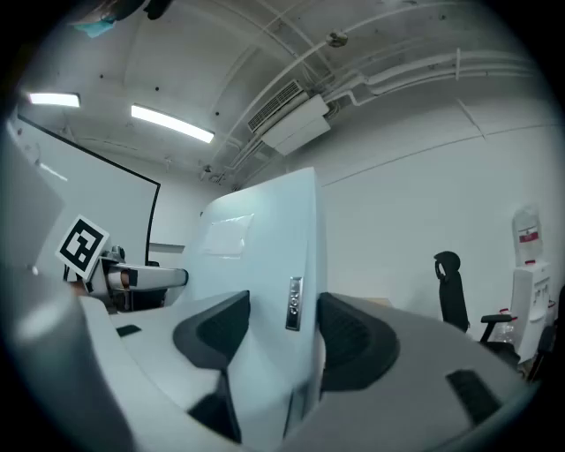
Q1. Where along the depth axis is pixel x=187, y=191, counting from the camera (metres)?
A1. 2.307 metres.

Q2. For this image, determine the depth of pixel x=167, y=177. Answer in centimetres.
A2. 200.3 centimetres.

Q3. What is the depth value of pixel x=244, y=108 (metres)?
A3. 1.611 metres.

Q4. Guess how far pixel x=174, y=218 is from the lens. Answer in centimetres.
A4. 208.1 centimetres.

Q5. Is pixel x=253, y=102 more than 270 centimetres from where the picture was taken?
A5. Nope.

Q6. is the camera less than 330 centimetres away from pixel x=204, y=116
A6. Yep.

